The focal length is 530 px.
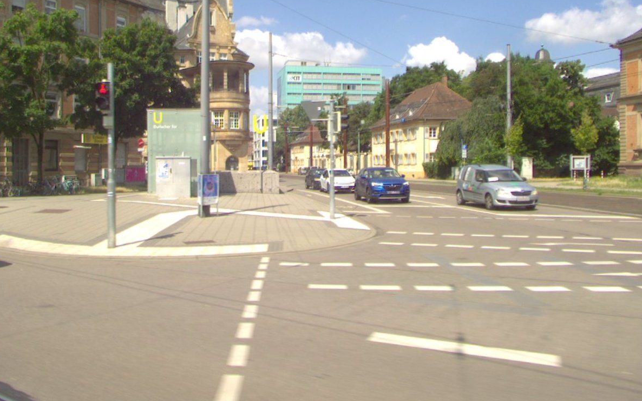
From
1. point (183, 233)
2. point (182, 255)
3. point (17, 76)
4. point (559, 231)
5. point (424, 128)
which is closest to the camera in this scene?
point (182, 255)

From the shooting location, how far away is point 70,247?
10.2 meters

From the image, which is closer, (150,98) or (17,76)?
(17,76)

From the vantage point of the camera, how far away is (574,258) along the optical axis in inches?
376

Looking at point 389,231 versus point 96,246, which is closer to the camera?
point 96,246

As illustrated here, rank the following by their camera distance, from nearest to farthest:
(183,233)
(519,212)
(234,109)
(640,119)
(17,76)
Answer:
1. (183,233)
2. (519,212)
3. (17,76)
4. (640,119)
5. (234,109)

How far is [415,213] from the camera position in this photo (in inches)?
748

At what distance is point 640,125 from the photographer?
43.8m

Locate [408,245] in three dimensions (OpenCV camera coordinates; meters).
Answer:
(1.79, 0.89, 11.25)

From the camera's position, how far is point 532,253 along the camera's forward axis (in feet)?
33.2

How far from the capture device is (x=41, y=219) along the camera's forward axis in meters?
14.4

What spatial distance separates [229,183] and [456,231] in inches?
753

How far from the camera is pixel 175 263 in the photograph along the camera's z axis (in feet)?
29.2

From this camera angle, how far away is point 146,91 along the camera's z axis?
3405cm

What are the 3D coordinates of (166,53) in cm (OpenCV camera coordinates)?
(-1047, -953, 3469)

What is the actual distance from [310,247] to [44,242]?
562 cm

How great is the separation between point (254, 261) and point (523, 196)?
12716 mm

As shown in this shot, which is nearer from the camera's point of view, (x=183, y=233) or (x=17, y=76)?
(x=183, y=233)

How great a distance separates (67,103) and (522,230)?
37.2 m

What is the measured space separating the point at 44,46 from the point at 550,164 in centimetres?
4655

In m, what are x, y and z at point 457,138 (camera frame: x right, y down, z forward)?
(14.84, -6.67, 60.01)

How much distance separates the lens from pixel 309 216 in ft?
56.4

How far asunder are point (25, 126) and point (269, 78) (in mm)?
21825
